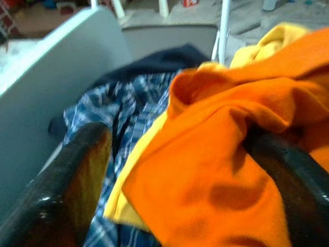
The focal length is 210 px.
What's the depth of the spot at (179, 111) in this frame?
around 5 inches

What's the depth of the orange garment at (216, 175) in this frame?
around 3 inches

What's the depth of the spot at (152, 67) in this frame?
around 9 inches

What's the depth of the spot at (269, 82) in this frame?
around 4 inches

What's the depth of the spot at (113, 81) in this frame?
around 9 inches

What's the depth of the spot at (10, 104) in this frame?
around 7 inches

